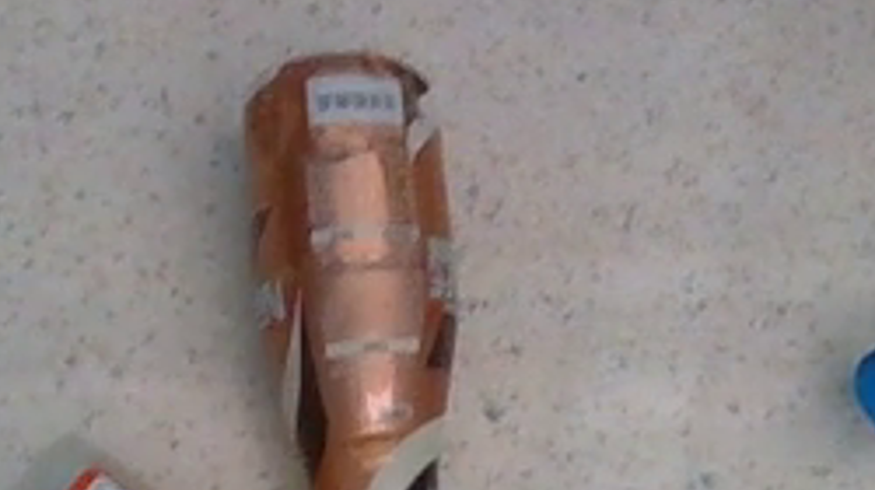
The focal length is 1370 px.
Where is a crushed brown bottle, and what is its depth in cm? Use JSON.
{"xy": [351, 309], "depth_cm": 36.9}
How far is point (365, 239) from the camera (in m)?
0.374
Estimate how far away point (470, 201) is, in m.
0.452
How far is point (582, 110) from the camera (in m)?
0.479
